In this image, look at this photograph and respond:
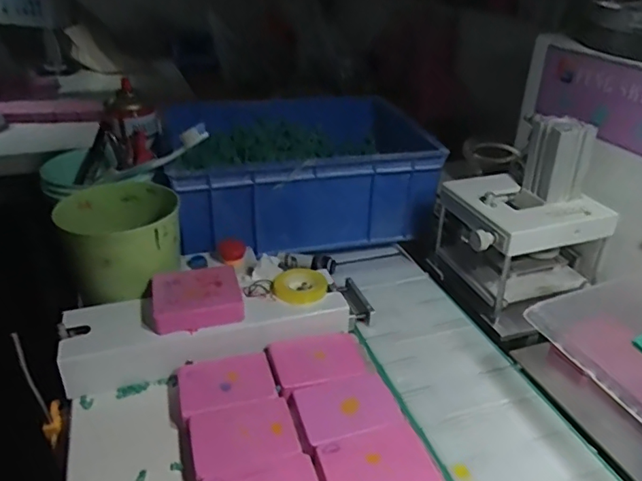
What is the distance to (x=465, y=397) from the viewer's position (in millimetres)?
464

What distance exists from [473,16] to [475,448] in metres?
1.063

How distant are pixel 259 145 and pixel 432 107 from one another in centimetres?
51.4

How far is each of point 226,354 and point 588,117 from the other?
0.445 metres

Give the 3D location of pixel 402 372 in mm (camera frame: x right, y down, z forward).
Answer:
(74, 120, 492)

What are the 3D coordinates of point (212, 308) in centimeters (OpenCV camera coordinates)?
(-9.5, 6.0, 47.4)

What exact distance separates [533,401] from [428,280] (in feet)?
0.630

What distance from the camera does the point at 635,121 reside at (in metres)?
0.527

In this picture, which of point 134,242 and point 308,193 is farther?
point 308,193

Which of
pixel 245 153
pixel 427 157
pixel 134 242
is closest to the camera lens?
pixel 134 242

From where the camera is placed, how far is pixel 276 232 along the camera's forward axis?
66.8 cm

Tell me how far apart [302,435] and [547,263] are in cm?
33.9

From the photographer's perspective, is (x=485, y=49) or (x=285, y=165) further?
(x=485, y=49)

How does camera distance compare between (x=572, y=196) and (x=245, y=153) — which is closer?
(x=572, y=196)

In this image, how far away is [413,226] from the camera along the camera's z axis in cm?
70.8

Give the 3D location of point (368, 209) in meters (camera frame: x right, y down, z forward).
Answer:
(0.060, -0.039, 0.681)

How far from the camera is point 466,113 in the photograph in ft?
3.694

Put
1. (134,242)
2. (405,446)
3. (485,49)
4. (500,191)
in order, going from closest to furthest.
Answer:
(405,446), (134,242), (500,191), (485,49)

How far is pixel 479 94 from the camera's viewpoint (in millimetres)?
1123

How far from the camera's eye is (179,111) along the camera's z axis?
0.793 meters

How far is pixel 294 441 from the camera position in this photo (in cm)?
40.7

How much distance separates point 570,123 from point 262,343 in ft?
1.239

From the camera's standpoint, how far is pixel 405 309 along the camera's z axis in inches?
22.58
